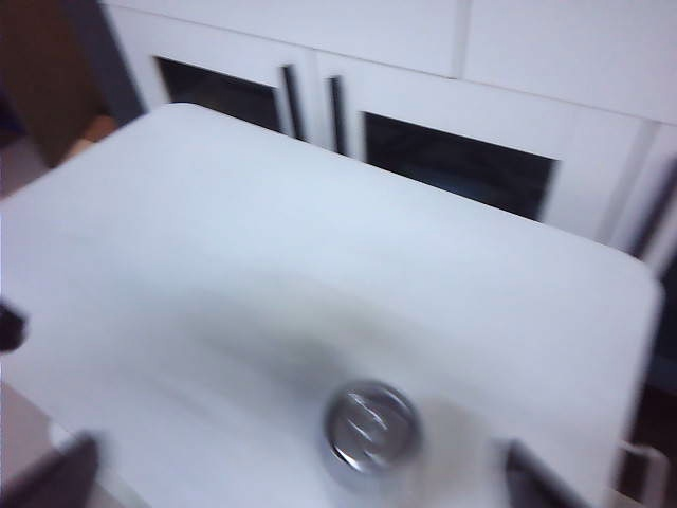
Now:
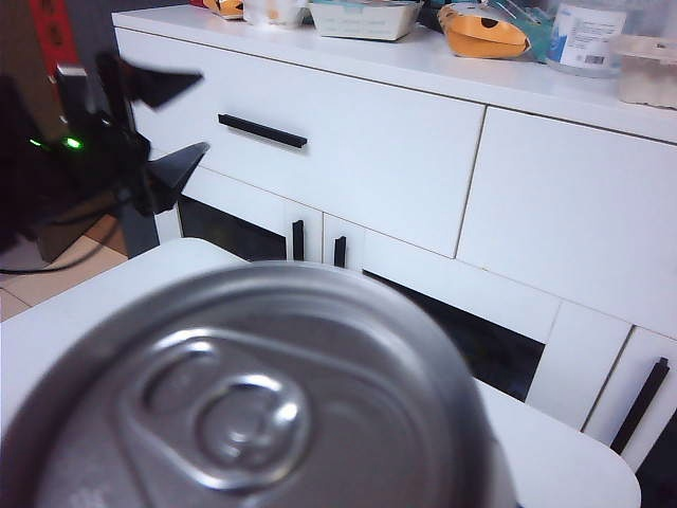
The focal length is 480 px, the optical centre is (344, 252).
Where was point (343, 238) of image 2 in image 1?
[337, 77]
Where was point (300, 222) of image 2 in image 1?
[291, 66]
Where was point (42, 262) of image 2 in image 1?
[44, 168]
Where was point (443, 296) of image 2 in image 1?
[449, 125]
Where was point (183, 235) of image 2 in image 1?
[172, 104]
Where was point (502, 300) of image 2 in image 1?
[512, 117]
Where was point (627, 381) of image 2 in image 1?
[645, 186]
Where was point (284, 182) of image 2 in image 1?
[264, 20]
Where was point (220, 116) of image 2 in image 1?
out of view
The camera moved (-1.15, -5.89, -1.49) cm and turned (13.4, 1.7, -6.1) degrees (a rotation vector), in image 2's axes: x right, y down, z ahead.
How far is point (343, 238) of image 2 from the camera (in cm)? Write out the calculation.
Match in image 1: (337, 77)
Lens distortion: small
Without the rotation = (337, 77) rotated by (-13.4, -1.7, 6.1) degrees = (335, 195)
Disparity in y = 195 - 238 = -43 px
Pixels from centre = 195 - 252 = -57 px
Depth = (focal length * move down - pixels from centre * move ahead) / disparity = (480 * (-5.89) - (-57) * (-1.49)) / (-43) = (-2827.2 - 84.93) / (-43) = -2912.13 / (-43) = 67.7 cm
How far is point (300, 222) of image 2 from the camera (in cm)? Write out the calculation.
Match in image 1: (291, 66)
Lens distortion: small
Without the rotation = (291, 66) rotated by (-13.4, -1.7, 6.1) degrees = (293, 181)
Disparity in y = 181 - 222 = -41 px
Pixels from centre = 181 - 252 = -71 px
Depth = (focal length * move down - pixels from centre * move ahead) / disparity = (480 * (-5.89) - (-71) * (-1.49)) / (-41) = (-2827.2 - 105.79) / (-41) = -2932.99 / (-41) = 71.5 cm
